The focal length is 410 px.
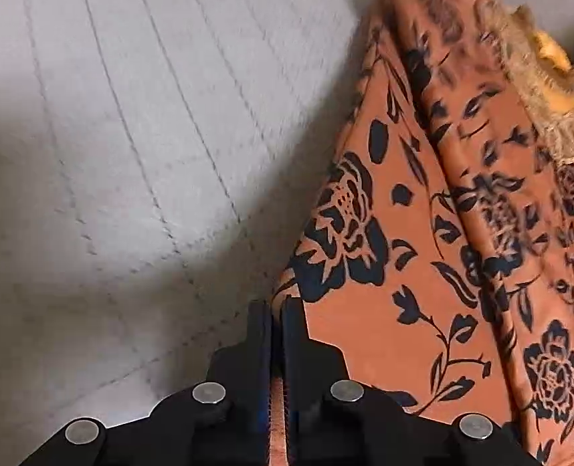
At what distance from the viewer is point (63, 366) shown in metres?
0.151

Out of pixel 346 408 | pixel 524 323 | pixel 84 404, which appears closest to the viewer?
pixel 346 408

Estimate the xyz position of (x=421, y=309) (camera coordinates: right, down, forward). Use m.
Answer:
(0.064, 0.037, 0.187)

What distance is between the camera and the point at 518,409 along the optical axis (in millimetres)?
209

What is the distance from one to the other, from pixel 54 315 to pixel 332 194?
0.435 ft

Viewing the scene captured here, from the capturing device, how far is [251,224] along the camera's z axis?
0.212 m

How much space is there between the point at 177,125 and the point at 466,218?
0.571 feet

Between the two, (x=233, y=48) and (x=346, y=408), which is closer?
(x=346, y=408)

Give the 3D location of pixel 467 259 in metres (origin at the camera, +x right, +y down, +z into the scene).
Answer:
(0.104, 0.017, 0.221)

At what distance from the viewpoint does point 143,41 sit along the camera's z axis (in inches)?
8.54

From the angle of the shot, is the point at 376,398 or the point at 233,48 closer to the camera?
the point at 376,398

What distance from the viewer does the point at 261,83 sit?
0.803 ft

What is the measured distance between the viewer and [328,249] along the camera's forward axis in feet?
0.537

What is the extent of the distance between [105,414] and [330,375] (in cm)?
11.8

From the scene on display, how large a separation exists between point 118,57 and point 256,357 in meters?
0.194

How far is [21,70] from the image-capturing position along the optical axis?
0.178 meters

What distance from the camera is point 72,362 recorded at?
154mm

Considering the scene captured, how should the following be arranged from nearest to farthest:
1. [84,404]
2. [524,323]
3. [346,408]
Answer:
[346,408], [84,404], [524,323]

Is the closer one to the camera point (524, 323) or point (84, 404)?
point (84, 404)

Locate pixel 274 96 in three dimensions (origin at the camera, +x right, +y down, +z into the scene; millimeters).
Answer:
(-7, -85, 246)

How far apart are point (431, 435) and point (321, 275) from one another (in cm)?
9.1

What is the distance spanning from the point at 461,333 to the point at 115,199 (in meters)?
0.187

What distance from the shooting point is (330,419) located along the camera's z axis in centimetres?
7.5
